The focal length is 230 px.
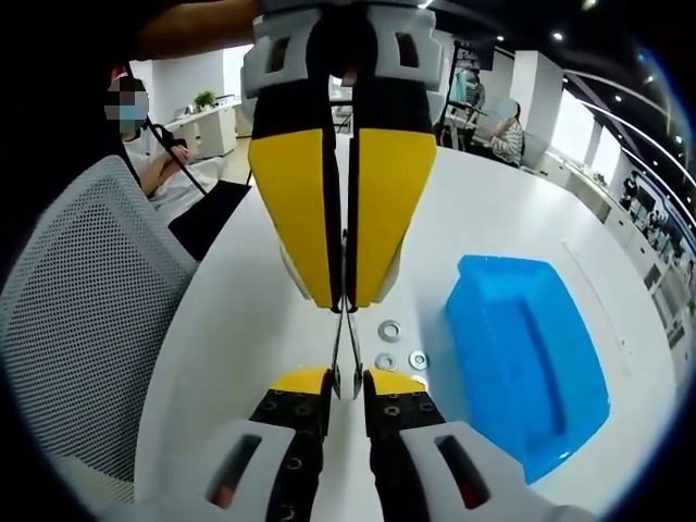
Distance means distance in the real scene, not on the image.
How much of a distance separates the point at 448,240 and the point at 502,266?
102 mm

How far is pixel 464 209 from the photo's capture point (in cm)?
32.6

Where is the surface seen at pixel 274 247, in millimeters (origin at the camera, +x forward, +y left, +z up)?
(234, 79, 20)

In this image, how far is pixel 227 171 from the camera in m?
2.166

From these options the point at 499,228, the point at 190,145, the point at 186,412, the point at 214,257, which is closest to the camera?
the point at 186,412

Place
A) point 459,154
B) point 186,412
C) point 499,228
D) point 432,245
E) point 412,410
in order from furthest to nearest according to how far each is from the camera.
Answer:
point 459,154, point 499,228, point 432,245, point 186,412, point 412,410

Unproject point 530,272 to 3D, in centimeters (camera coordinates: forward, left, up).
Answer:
(17.1, -17.4, -0.6)

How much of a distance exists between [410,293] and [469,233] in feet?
0.487

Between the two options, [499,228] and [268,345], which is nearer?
[268,345]

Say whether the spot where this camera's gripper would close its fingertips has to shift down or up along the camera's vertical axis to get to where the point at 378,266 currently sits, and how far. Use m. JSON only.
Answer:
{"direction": "up", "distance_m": 0.062}

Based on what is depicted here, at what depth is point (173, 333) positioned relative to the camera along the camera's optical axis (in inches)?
5.90

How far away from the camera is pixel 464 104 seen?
1.262 m

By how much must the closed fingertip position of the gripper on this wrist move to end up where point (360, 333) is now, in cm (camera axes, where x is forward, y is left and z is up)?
(4.5, -0.5, 1.0)

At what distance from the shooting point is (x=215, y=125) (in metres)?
2.281

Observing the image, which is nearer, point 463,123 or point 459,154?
point 459,154

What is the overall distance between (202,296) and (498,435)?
25.1 centimetres

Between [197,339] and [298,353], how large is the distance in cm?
8.7

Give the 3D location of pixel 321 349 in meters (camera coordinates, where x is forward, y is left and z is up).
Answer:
(0.159, 0.020, -0.061)

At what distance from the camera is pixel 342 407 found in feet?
0.425

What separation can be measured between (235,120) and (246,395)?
373.9 centimetres

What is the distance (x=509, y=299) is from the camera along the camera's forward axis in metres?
0.191

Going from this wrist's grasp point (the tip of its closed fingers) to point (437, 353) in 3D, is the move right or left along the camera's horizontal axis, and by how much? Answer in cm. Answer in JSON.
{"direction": "right", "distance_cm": 6.5}

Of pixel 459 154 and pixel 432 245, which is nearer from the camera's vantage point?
pixel 432 245

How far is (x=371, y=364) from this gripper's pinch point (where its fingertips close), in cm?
3.1

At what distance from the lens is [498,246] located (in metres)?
0.265

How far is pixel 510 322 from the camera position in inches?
6.98

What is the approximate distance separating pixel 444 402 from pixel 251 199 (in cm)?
33.4
